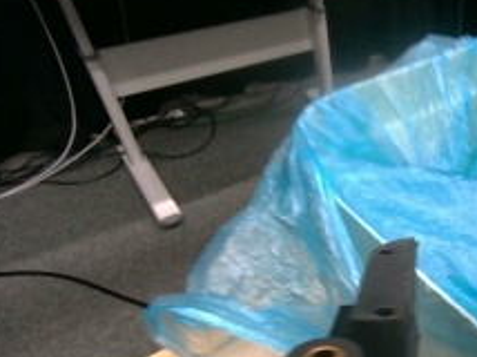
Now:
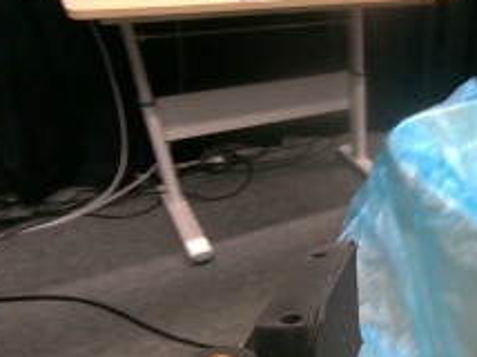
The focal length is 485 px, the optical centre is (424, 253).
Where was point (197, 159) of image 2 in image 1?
[155, 114]
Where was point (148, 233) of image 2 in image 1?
[111, 197]
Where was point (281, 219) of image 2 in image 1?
[251, 174]
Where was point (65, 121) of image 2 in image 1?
[2, 81]
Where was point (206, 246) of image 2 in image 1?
[174, 208]
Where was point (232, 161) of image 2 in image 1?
[194, 114]
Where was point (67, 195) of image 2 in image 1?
[19, 162]
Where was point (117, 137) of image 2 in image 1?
[63, 96]
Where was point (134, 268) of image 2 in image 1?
[101, 236]
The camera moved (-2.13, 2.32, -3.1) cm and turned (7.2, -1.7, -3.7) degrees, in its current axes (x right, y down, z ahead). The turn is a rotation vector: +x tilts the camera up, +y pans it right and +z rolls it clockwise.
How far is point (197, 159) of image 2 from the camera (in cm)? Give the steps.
Same point in image 1: (155, 114)
Lens distortion: small
With the camera's turn undone = (155, 114) rotated by (-7.2, 1.7, 3.7) degrees = (188, 164)
Parallax in x = 188 - 197 = -9 px, too small to triangulate
Estimated depth ~ 198.8 cm
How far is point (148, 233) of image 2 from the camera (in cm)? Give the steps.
Same point in image 1: (111, 197)
Lens distortion: small
With the camera's turn undone = (111, 197) rotated by (-7.2, 1.7, 3.7) degrees = (136, 240)
Parallax in x = 136 - 148 = -12 px
Pixels from centre = 136 - 424 = -288 px
Depth = (focal length * move right - pixels from centre * move ahead) / parallax = (485 * (-2.13) - (-288) * (-3.1)) / (-12) = (-1033.05 - 892.8) / (-12) = -1925.85 / (-12) = 160.5 cm
